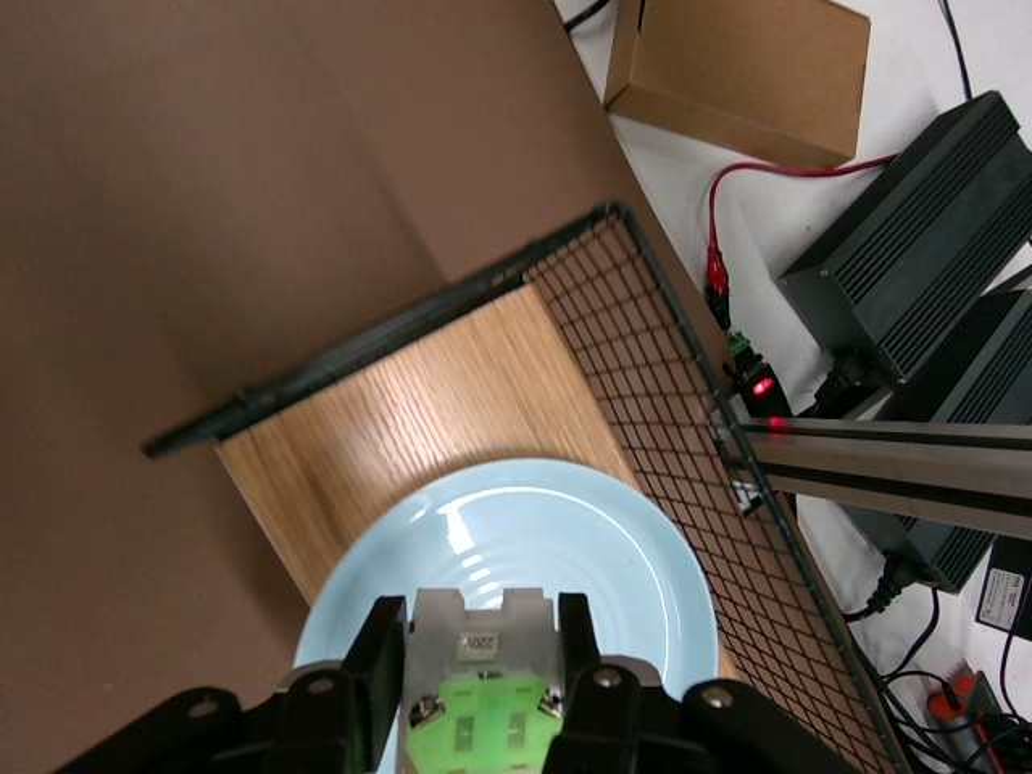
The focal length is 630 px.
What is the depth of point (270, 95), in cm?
40.2
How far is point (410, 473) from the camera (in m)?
0.270
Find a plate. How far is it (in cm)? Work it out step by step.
Location: (550, 524)
Edges: (345, 555), (706, 587)
Size in pixels = √((706 − 345)² + (587 − 555)²) = 362 px
Physical size ≈ 16.1 cm
Depth = focal length × physical size / size in pixels = 630 × 16.1 / 362 = 28.0 cm
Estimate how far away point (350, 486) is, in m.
0.263
